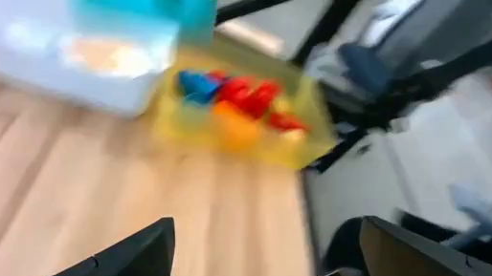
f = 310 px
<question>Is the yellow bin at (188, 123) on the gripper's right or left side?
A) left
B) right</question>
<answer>A</answer>
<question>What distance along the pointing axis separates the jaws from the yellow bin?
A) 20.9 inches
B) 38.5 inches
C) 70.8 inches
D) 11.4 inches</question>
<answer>D</answer>
